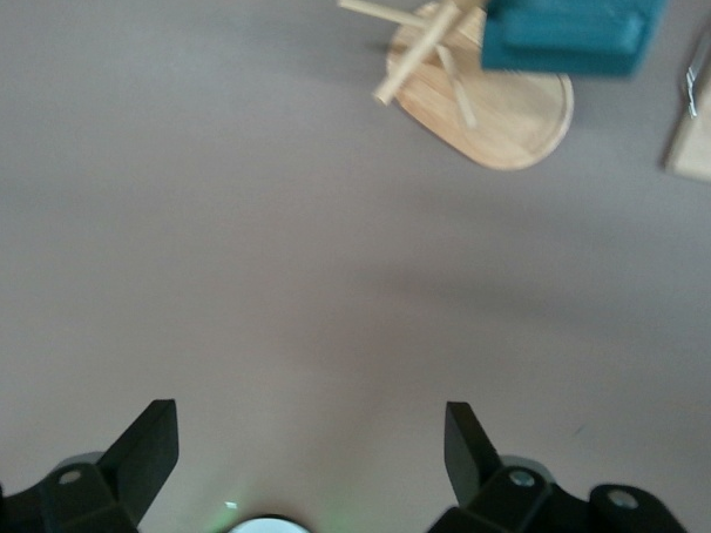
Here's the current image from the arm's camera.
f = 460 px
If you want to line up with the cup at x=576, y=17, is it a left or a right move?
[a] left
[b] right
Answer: b
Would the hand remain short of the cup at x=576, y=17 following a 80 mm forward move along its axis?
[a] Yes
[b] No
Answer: a
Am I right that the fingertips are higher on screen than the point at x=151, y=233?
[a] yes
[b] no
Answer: b
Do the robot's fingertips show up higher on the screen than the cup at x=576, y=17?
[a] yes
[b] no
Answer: b
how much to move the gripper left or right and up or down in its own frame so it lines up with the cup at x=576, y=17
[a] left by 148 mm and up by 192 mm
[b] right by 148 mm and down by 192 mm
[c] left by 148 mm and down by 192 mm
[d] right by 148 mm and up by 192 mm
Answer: d
